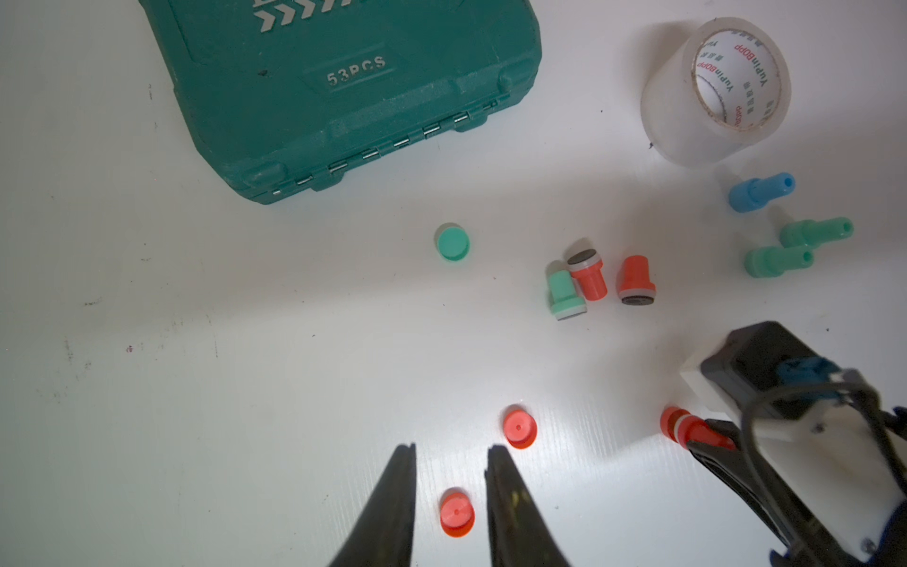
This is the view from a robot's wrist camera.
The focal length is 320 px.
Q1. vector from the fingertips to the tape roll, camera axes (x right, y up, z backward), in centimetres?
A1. (24.6, 21.2, -19.9)

